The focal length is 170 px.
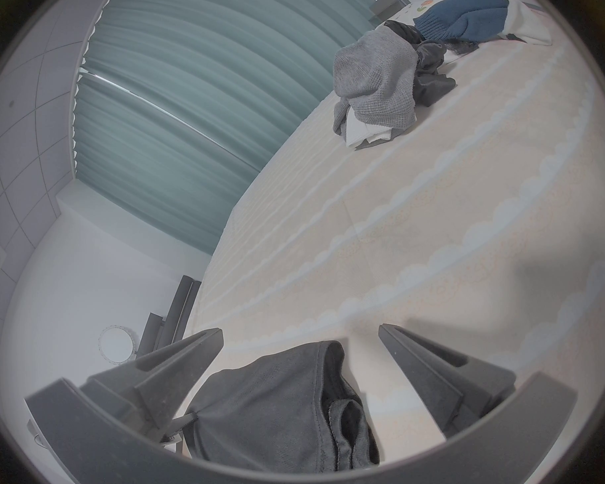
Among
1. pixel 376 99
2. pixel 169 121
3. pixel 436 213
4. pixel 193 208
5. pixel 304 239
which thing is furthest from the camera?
pixel 193 208

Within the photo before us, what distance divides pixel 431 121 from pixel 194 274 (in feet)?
8.698

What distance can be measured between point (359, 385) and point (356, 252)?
11.7cm

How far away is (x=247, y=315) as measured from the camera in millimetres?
284

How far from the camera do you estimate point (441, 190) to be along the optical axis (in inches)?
4.71

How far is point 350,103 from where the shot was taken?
21.0 cm

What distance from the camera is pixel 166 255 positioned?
193.5cm

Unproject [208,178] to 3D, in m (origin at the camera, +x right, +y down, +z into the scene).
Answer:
(-0.934, -0.638, 1.529)

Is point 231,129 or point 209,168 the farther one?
point 209,168

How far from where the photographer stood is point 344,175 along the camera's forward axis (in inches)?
9.93

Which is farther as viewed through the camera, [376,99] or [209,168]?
[209,168]

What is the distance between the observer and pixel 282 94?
1.028 metres

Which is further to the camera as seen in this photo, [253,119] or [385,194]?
[253,119]

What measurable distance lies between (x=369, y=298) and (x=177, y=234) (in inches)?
105.52

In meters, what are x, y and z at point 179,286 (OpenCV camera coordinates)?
(-1.641, 0.587, 1.939)

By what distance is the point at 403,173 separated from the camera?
0.162m

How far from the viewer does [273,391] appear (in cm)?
12.9

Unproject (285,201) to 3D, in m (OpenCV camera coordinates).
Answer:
(-0.041, -0.097, 0.410)

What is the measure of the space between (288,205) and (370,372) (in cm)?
33.9

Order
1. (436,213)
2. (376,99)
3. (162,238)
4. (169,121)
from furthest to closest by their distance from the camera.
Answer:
(162,238)
(169,121)
(376,99)
(436,213)

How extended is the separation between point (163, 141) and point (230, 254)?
152.9 centimetres

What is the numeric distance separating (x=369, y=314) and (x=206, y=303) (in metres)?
0.661

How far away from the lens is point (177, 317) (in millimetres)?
1738
